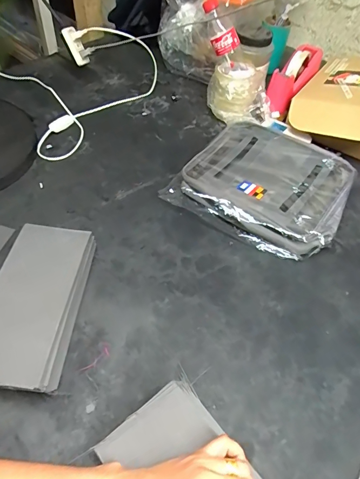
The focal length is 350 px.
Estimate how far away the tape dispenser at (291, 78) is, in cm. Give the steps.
Endpoints: (316, 46), (270, 112)
Real size ~ 18.5 cm
Apparent size = sqrt((316 - 270)**2 + (112 - 46)**2) = 80 px
Distance = focal length * real size / apparent size = 350 * 18.5 / 80 = 80.9 cm
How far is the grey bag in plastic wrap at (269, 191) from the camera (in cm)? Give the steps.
Endpoints: (190, 160), (337, 230)
Real size ~ 29.9 cm
Apparent size = sqrt((337 - 190)**2 + (230 - 160)**2) = 163 px
Distance = focal length * real size / apparent size = 350 * 29.9 / 163 = 64.2 cm
